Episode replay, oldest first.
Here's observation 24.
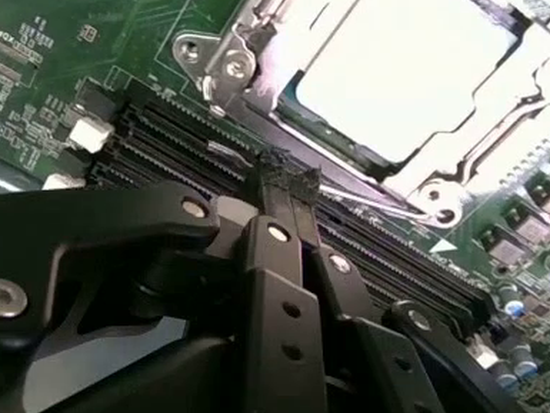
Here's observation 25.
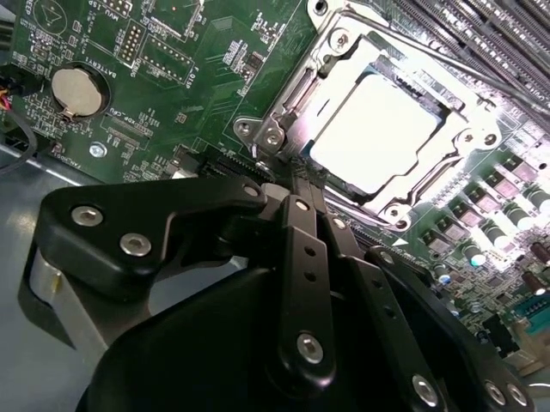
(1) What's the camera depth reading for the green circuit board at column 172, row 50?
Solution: 0.135 m
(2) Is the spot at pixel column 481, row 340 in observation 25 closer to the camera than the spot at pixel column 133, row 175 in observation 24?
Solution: no
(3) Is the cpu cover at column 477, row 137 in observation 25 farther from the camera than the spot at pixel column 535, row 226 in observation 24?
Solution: no
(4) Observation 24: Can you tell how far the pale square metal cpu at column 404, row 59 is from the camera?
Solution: 0.149 m
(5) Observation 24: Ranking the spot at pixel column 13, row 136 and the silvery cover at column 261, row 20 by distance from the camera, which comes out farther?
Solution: the spot at pixel column 13, row 136
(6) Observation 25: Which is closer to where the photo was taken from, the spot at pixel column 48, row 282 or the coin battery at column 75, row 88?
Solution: the spot at pixel column 48, row 282
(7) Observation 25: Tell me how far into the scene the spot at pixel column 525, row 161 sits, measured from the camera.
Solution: 0.153 m
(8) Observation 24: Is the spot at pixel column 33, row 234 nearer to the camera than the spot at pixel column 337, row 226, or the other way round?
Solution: the spot at pixel column 33, row 234
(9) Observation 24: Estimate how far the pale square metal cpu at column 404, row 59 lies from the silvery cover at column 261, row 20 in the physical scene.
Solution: 0.038 m
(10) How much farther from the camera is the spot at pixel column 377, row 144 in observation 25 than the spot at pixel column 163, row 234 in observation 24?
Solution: 0.045 m
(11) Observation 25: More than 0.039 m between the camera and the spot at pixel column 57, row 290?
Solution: yes
